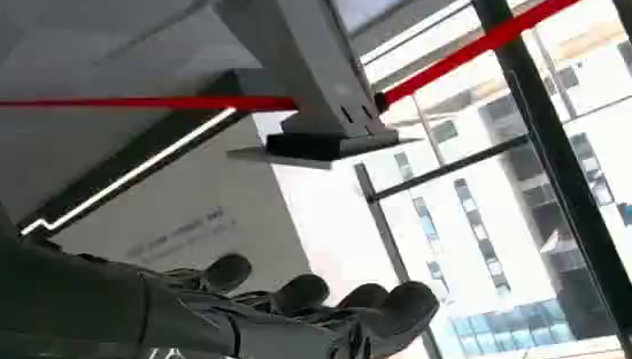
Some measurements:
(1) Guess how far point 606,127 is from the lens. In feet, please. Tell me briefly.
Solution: Close to 9.9 ft.
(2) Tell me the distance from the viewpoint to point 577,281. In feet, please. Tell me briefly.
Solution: Close to 10.8 ft.
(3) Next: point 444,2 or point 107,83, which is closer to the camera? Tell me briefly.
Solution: point 107,83
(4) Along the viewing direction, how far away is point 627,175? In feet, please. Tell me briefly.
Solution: 9.7 ft or so.
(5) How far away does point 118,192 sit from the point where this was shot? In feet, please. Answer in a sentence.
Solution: That's 12.8 ft.
